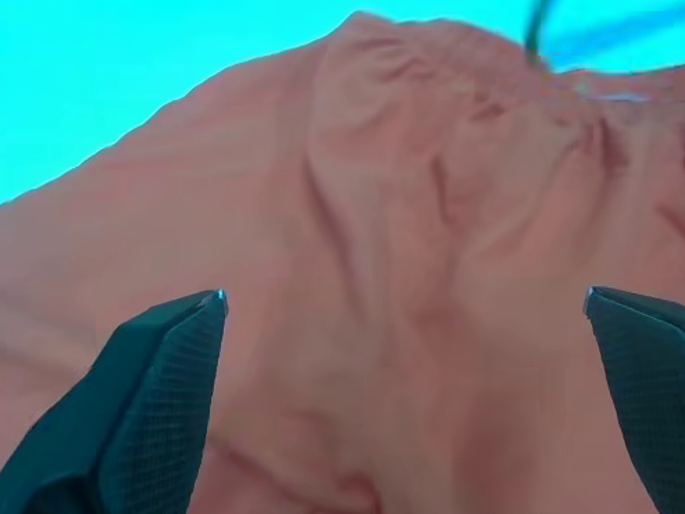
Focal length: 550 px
Looking at this photo, what's the depth of pixel (196, 368), in m? Tell me briefly. Close to 0.088 meters.
Tell me if pixel (652, 392) is nearer to the camera than 0.18 meters. True or false? true
What's the distance to pixel (630, 311) from the camera position, in m? Tell me briefly. It's 0.088 meters away.
closest to cam between pixel (288, 271) and pixel (678, 70)? Tell me briefly. Closer: pixel (288, 271)
